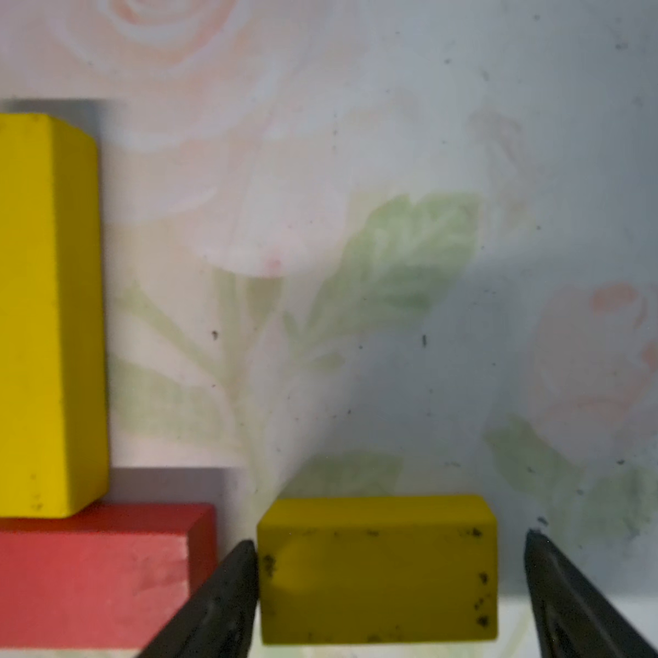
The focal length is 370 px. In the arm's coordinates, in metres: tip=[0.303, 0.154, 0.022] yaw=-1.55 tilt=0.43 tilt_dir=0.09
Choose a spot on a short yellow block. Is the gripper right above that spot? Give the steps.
Short yellow block: at (378, 570)
Where the gripper would land: (381, 548)
Gap right in the image ≈ 0.000 m
Gap up in the image ≈ -0.001 m
Image right, in the arm's axes = (cos(yaw), sin(yaw)) = (cos(-1.55), sin(-1.55)) = (0.021, -1.000)
Image up, in the arm's axes = (-sin(yaw), cos(yaw)) = (1.000, 0.021)
Move = gap right * image right + gap up * image up = 0.000 * (0.021, -1.000) + (-0.001) * (1.000, 0.021) = (-0.001, 0.000) m
Goal = tip + move = (0.303, 0.154) + (-0.001, 0.000) = (0.302, 0.154) m
Length of the move = sqrt((-0.001)^2 + 0.000^2) = 0.001 m
Lined up (within 0.02 m)? 0.001 < 0.02, so yes
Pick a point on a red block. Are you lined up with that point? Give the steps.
Red block: at (74, 575)
Where the gripper would land: (381, 548)
Gap right in the image ≈ -0.077 m
Gap up in the image ≈ -0.005 m
Image right, in the arm's axes = (cos(yaw), sin(yaw)) = (cos(-1.55), sin(-1.55)) = (0.021, -1.000)
Image up, in the arm's axes = (-sin(yaw), cos(yaw)) = (1.000, 0.021)
Move = gap right * image right + gap up * image up = -0.077 * (0.021, -1.000) + (-0.005) * (1.000, 0.021) = (-0.007, 0.077) m
Goal = tip + move = (0.303, 0.154) + (-0.007, 0.077) = (0.296, 0.231) m
Length of the move = sqrt((-0.007)^2 + 0.077^2) = 0.077 m
Lined up (within 0.02 m)? 0.077 >= 0.02, so no
